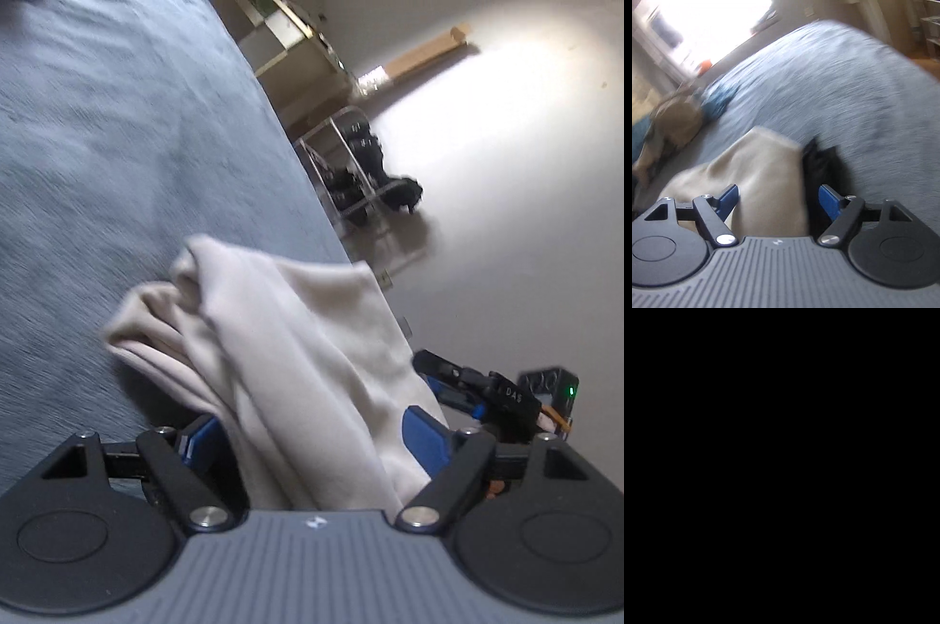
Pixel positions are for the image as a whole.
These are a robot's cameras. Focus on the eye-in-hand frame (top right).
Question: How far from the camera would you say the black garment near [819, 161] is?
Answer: 16.9 cm

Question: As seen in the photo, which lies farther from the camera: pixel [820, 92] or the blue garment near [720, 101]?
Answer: the blue garment near [720, 101]

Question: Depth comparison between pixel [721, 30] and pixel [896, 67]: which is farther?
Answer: pixel [721, 30]

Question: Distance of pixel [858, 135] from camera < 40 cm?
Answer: yes

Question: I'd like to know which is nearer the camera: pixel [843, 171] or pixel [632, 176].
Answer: pixel [843, 171]

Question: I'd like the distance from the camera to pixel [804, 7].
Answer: 146.6 cm

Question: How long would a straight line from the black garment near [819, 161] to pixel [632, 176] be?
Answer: 136.0 cm

